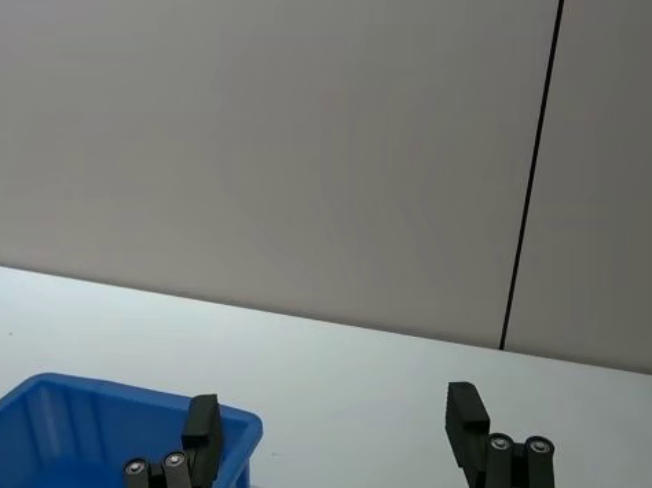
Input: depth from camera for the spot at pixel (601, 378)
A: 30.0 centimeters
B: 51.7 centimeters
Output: B
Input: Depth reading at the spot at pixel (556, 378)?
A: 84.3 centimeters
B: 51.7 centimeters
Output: B
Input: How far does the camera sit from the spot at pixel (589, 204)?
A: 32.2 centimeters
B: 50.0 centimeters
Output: B
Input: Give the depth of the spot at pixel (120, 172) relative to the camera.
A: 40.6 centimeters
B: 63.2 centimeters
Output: B
